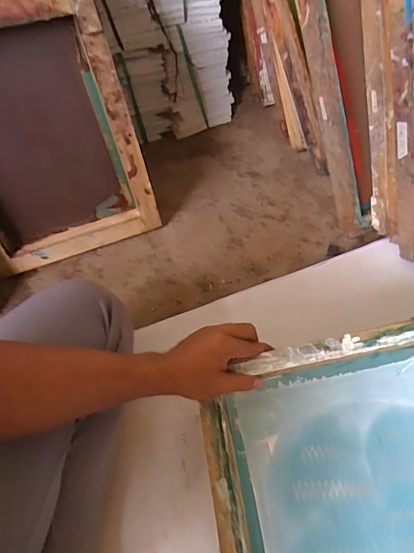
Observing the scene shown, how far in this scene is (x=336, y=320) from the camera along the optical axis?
27.53 inches

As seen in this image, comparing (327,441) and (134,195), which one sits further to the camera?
(134,195)

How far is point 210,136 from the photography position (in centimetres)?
102.1

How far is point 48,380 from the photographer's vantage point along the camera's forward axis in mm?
450

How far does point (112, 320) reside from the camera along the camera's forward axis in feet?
1.873

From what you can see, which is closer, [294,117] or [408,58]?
[408,58]

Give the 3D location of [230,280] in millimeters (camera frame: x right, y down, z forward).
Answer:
(50, 7, 794)

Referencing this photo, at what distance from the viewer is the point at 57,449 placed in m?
0.511

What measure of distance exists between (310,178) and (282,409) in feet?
1.809

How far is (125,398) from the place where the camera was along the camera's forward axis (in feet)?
1.645

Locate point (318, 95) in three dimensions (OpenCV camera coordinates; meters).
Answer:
(0.195, -0.310, 0.705)

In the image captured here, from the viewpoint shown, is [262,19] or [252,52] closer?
[262,19]

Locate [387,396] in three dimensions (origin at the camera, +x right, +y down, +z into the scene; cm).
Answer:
(22.9, 15.1, 49.9)

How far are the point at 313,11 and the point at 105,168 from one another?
45.6 centimetres

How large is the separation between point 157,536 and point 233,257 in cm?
47.7

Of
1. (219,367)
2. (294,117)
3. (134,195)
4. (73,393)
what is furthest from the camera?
(294,117)

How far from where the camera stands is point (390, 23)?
22.85 inches

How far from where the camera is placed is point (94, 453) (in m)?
0.524

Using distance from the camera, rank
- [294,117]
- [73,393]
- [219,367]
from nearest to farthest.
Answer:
[73,393]
[219,367]
[294,117]

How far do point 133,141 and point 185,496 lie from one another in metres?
0.567

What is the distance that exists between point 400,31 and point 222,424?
0.582 meters

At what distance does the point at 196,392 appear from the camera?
52.0 cm

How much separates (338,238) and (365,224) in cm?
6.5
